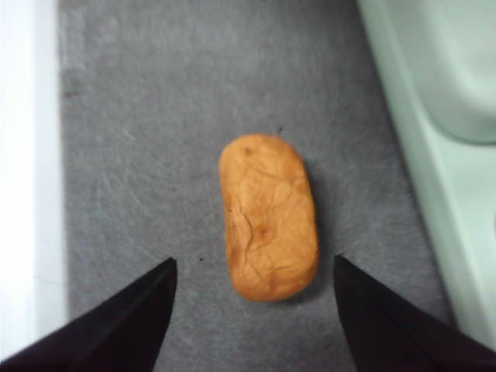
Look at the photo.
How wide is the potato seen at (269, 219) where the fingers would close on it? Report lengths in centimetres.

Somewhere near 4.6 centimetres.

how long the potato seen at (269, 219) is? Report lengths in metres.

0.089 metres.

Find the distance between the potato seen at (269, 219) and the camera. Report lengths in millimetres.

Roughly 174 millimetres from the viewpoint.

